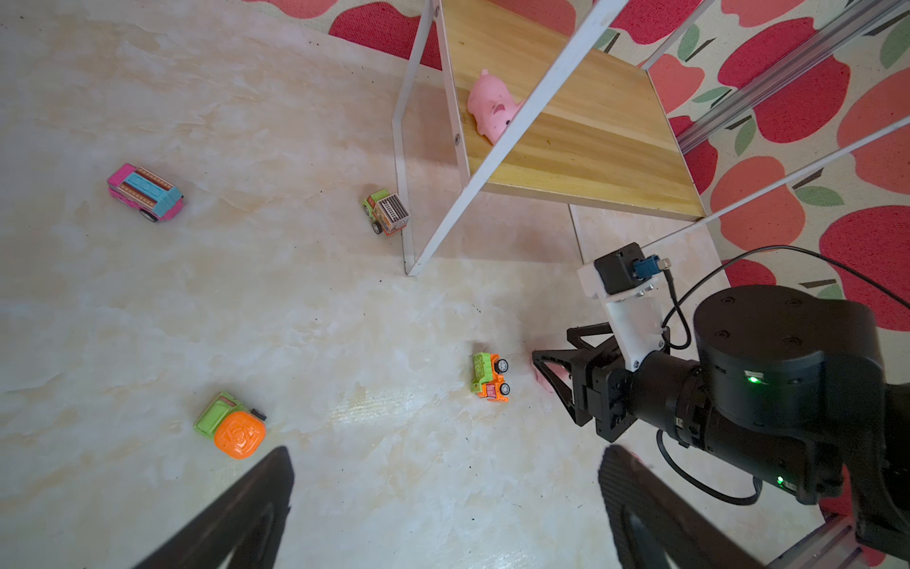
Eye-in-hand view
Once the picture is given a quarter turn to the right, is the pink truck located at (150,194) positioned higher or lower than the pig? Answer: higher
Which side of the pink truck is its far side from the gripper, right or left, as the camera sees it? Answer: left
